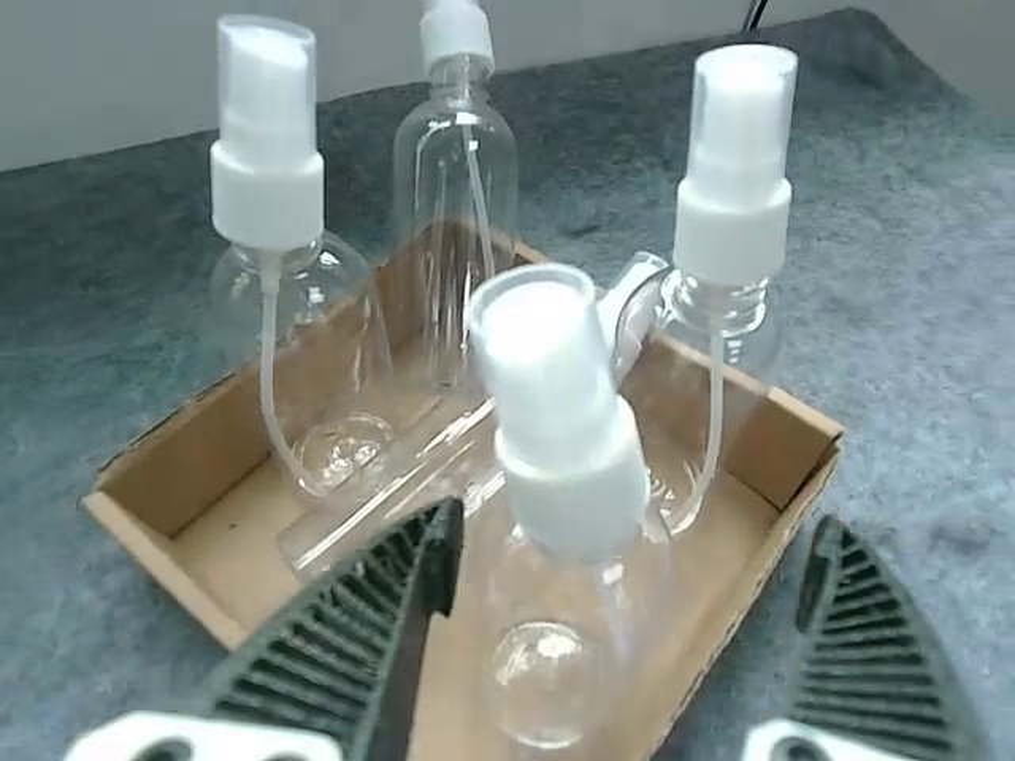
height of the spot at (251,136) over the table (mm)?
131 mm
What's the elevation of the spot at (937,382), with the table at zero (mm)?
0 mm
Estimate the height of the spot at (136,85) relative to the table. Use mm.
27 mm
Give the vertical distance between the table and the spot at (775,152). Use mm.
134 mm
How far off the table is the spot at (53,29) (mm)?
58 mm
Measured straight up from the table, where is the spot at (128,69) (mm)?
35 mm
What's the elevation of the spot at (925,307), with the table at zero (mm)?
0 mm
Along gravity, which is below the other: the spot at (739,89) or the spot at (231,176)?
the spot at (231,176)
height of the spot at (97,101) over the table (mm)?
23 mm
